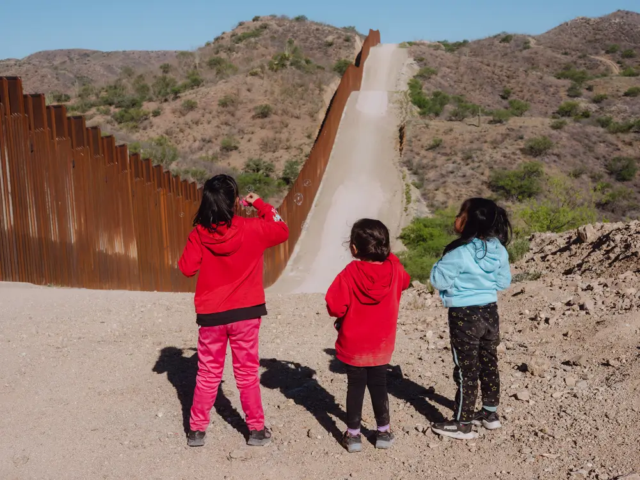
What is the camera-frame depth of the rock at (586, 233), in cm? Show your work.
Opposite edges: (578, 237), (596, 230)
Real size across the line of sight ~ 29.7 cm
Size in pixels = sqrt((596 - 578)**2 + (237 - 230)**2) = 19 px
Focal length ~ 600 px
Depth = focal length * real size / size in pixels = 600 * 29.7 / 19 = 937.9 cm
